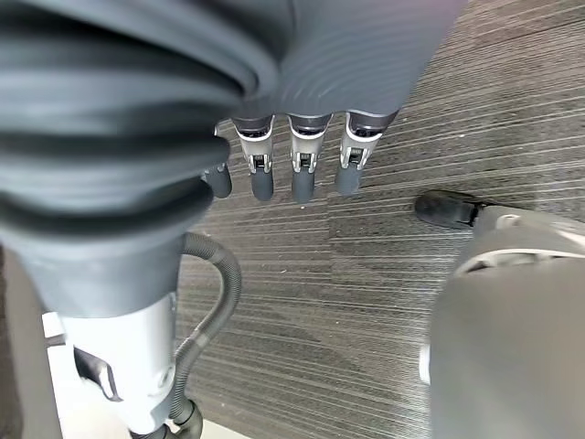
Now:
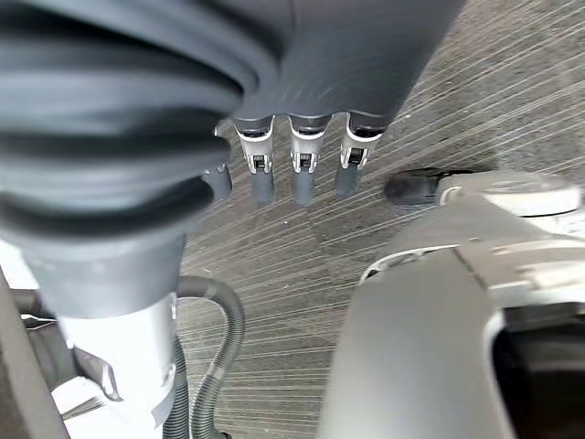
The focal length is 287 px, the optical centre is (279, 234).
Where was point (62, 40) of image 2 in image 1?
on the gripper
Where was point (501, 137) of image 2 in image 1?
[546, 184]
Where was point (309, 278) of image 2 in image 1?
[309, 269]
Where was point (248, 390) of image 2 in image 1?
[214, 362]
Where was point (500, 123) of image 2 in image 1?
[549, 171]
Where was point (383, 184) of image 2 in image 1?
[415, 197]
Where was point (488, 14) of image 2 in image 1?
[572, 59]
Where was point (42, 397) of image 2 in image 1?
hidden
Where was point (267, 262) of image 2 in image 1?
[271, 242]
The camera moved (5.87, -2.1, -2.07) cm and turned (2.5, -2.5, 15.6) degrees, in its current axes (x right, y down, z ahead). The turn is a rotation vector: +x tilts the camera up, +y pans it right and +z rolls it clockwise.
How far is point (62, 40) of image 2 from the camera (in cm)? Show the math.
Same point in image 1: it moves with the camera, so can't triangulate
Estimated depth ≈ 4.0 cm
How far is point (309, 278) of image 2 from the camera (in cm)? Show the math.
Same point in image 1: (309, 269)
Lens distortion: small
With the camera's turn undone = (309, 269) rotated by (-2.5, 2.5, -15.6) degrees = (332, 271)
Disparity in x = 332 − 309 = 23 px
Pixels from centre = 332 − 279 = 53 px
Depth = (focal length × move right − pixels from centre × move ahead) ÷ disparity = (287 × 5.87 − 53 × (-2.07)) ÷ 23 = (1684.69 − (-109.71)) ÷ 23 = 1794.4 ÷ 23 = 78.0 cm
